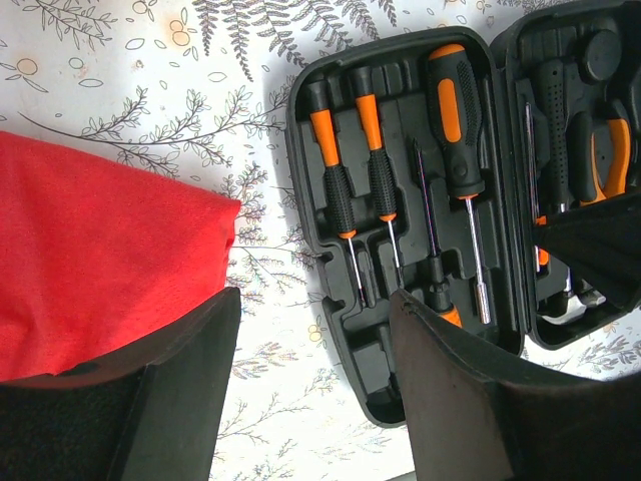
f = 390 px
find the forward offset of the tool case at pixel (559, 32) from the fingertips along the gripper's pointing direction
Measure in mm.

220 mm

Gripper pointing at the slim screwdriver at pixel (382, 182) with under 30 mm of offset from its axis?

no

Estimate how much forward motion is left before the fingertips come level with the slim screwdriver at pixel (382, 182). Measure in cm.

11 cm

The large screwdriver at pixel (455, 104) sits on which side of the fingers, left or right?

right

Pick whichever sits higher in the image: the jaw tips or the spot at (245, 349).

the jaw tips

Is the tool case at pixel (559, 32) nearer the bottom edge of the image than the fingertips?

no

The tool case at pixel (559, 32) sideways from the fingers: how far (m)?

right by 0.18 m

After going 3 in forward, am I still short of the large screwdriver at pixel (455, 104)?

yes

